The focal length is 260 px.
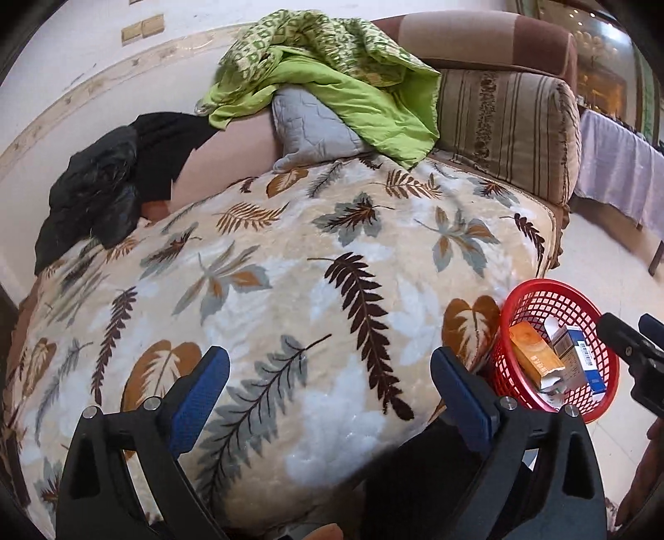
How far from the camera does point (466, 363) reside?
244 mm

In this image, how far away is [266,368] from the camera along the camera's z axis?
238mm

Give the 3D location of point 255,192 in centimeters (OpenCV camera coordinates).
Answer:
(-18.2, -20.4, 58.0)

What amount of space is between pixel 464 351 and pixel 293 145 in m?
0.64

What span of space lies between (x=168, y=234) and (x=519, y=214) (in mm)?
760

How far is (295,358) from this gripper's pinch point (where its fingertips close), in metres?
0.13

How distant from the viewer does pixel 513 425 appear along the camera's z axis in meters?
0.05

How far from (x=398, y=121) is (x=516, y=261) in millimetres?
570

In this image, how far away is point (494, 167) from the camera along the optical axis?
20.97 inches

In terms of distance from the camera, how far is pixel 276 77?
61.0 cm

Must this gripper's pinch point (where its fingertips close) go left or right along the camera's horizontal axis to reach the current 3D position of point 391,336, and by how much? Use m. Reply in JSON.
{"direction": "right", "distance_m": 0.064}

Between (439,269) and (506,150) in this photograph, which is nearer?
(439,269)

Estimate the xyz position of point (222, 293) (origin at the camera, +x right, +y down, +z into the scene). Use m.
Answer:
(-0.149, 0.023, 0.329)

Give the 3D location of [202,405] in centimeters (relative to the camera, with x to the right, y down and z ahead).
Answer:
(-4.9, 4.9, 8.0)

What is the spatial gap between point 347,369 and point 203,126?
78.3cm

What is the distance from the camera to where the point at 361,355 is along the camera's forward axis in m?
0.24

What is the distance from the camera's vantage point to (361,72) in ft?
2.04

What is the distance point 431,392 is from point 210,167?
0.75 m

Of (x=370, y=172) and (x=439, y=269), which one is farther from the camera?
(x=370, y=172)

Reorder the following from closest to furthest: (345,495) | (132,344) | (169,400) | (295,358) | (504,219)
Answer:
1. (169,400)
2. (345,495)
3. (295,358)
4. (132,344)
5. (504,219)

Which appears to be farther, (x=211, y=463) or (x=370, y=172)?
(x=370, y=172)

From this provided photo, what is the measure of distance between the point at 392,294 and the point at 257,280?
0.18 meters

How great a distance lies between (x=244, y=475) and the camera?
16.5cm

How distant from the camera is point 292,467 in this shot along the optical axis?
0.17 meters

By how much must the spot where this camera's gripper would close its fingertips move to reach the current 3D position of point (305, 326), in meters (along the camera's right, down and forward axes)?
(-0.027, 0.019, 0.142)

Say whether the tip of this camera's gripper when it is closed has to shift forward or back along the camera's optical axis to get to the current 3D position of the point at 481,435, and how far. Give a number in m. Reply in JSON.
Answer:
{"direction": "back", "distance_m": 0.072}

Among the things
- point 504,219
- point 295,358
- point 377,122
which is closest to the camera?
point 295,358
